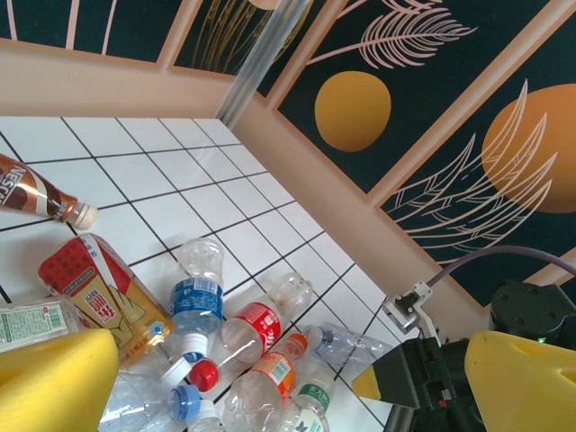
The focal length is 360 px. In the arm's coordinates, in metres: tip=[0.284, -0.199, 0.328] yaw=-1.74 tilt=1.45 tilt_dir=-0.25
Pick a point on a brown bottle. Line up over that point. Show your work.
Brown bottle: pixel (24, 191)
Where the gripper would land: below the picture
Error right in the picture ≈ -0.185 m
Error up in the picture ≈ 0.284 m
Picture right, in the arm's axes = (cos(yaw), sin(yaw)) = (cos(-1.74), sin(-1.74)) = (-0.168, -0.986)
Picture up, in the arm's axes = (-sin(yaw), cos(yaw)) = (0.986, -0.168)
Move = error right * picture right + error up * picture up = -0.185 * (-0.168, -0.986) + 0.284 * (0.986, -0.168) = (0.311, 0.135) m
New position = tip + move = (0.284, -0.199) + (0.311, 0.135) = (0.595, -0.064) m
Length of the move = sqrt(0.311^2 + 0.135^2) = 0.339 m
Lined up before the move (within 0.02 m)? 0.339 >= 0.02, so no
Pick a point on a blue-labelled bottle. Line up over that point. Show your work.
Blue-labelled bottle: pixel (196, 296)
Where the gripper would land: below the picture
Error right in the picture ≈ 0.034 m
Error up in the picture ≈ 0.231 m
Picture right, in the arm's axes = (cos(yaw), sin(yaw)) = (cos(-1.74), sin(-1.74)) = (-0.168, -0.986)
Picture up, in the arm's axes = (-sin(yaw), cos(yaw)) = (0.986, -0.168)
Move = error right * picture right + error up * picture up = 0.034 * (-0.168, -0.986) + 0.231 * (0.986, -0.168) = (0.222, -0.072) m
New position = tip + move = (0.284, -0.199) + (0.222, -0.072) = (0.506, -0.271) m
Length of the move = sqrt(0.222^2 + (-0.072)^2) = 0.233 m
Lined up before the move (within 0.02 m)? 0.233 >= 0.02, so no
